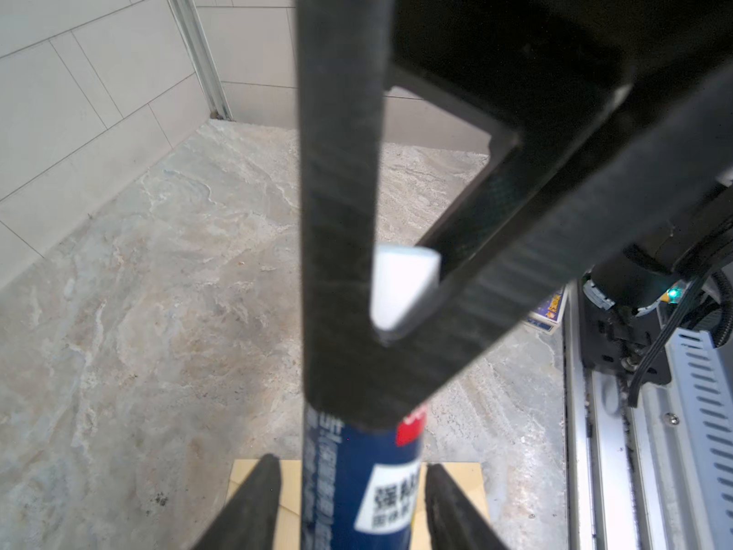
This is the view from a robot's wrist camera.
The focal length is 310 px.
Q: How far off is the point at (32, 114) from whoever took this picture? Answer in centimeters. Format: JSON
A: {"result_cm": 43.7}
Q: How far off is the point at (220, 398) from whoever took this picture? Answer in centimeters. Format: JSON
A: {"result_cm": 30.8}
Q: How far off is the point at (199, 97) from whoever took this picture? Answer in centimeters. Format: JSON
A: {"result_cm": 69.8}
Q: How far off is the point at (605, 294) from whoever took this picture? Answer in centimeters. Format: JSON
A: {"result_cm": 35.1}
